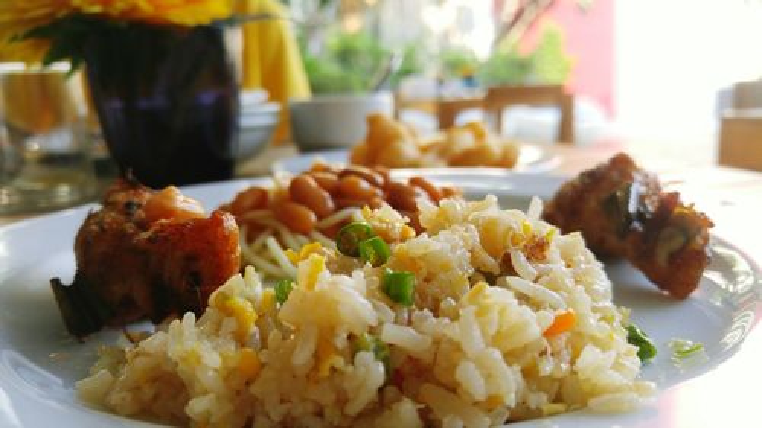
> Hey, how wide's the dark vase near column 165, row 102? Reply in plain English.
The width of the dark vase near column 165, row 102 is 4.4 inches.
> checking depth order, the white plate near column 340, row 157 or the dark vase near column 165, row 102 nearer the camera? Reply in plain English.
Comparing the white plate near column 340, row 157 with the dark vase near column 165, row 102, the nearer to the camera is the dark vase.
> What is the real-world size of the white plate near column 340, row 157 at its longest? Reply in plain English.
The object referred to as the white plate near column 340, row 157 is roughly 7.9 inches long.
